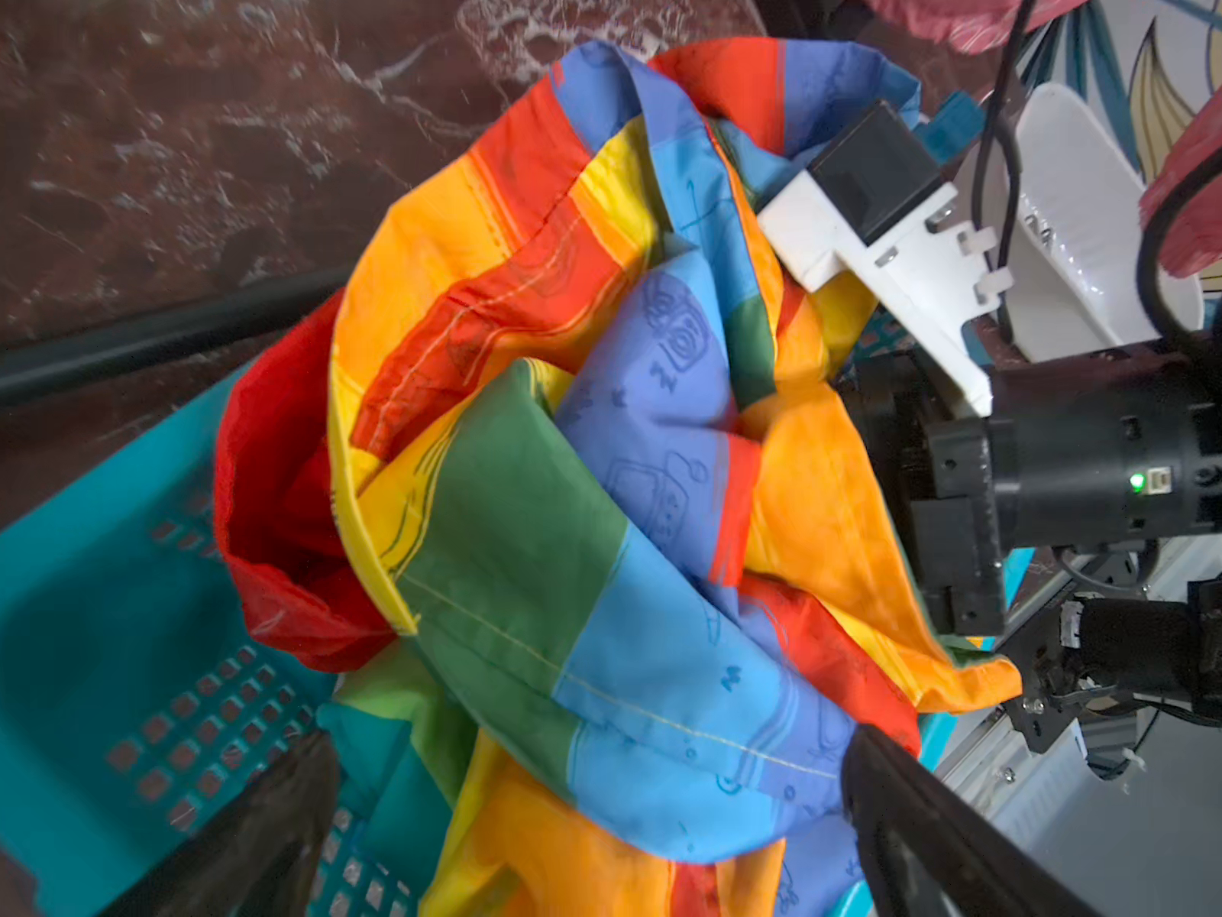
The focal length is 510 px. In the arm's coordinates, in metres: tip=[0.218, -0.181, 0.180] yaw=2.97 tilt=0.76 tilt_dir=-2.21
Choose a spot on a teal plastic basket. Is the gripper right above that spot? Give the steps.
Teal plastic basket: at (95, 701)
Going straight down, the gripper lands at: (560, 722)
Gap right in the image ≈ -0.104 m
Gap up in the image ≈ -0.001 m
Image right, in the arm's axes = (cos(yaw), sin(yaw)) = (cos(2.97), sin(2.97)) = (-0.985, 0.171)
Image up, in the arm's axes = (-sin(yaw), cos(yaw)) = (-0.171, -0.985)
Move = gap right * image right + gap up * image up = -0.104 * (-0.985, 0.171) + (-0.001) * (-0.171, -0.985) = (0.103, -0.017) m
New position = tip + move = (0.218, -0.181) + (0.103, -0.017) = (0.321, -0.198) m
Distance to move = sqrt(0.103^2 + (-0.017)^2) = 0.104 m
Lined up (within 0.02 m)? 0.104 >= 0.02, so no
